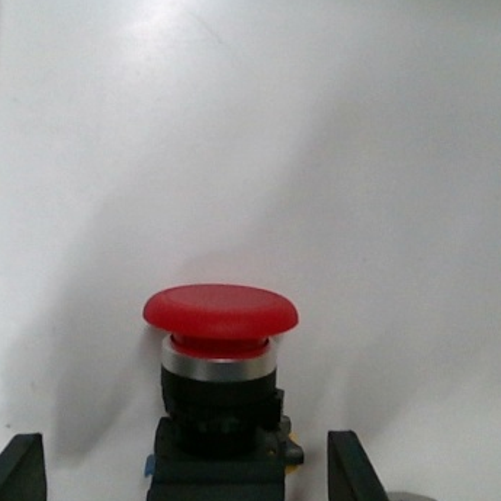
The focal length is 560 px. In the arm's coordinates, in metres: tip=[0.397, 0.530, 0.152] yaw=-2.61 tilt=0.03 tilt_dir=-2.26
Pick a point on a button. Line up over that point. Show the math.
Button: pixel (215, 439)
Where the gripper would land: (185, 449)
Gap right in the image ≈ 0.008 m
Gap up in the image ≈ 0.016 m
Image right, in the arm's axes = (cos(yaw), sin(yaw)) = (cos(-2.61), sin(-2.61)) = (-0.862, -0.507)
Image up, in the arm's axes = (-sin(yaw), cos(yaw)) = (0.507, -0.862)
Move = gap right × image right + gap up × image up = 0.008 × (-0.862, -0.507) + 0.016 × (0.507, -0.862) = (0.001, -0.018) m
Goal = tip + move = (0.397, 0.530) + (0.001, -0.018) = (0.398, 0.512) m
Length of the move = √(0.001² + (-0.018)²) = 0.018 m
Lined up already (within 0.02 m)? 0.018 < 0.02, so yes
